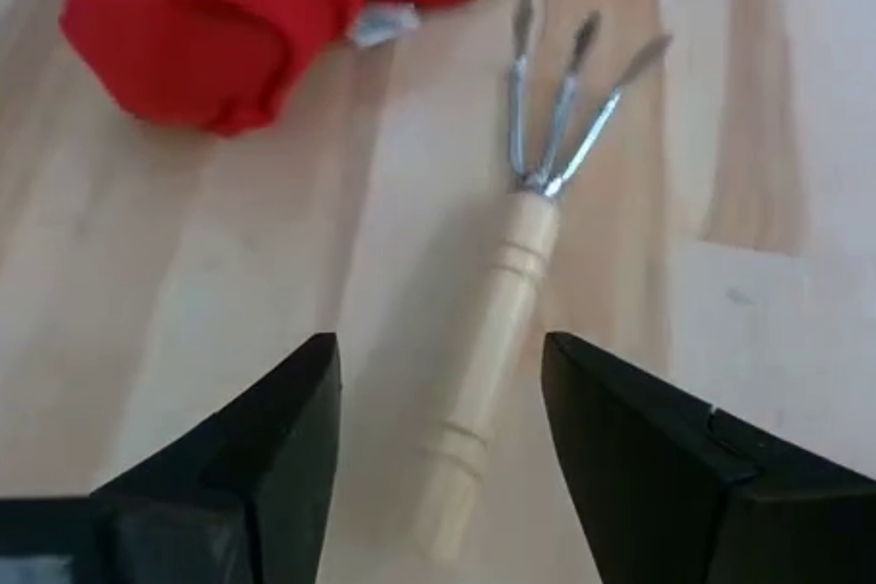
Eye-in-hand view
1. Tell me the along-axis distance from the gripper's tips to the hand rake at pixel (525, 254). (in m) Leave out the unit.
0.055
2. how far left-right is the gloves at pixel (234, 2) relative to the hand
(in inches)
left: 1.9
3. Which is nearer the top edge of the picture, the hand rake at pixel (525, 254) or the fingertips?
the hand rake at pixel (525, 254)
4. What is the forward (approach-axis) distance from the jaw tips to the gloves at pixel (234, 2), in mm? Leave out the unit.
56
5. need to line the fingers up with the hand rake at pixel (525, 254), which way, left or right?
right
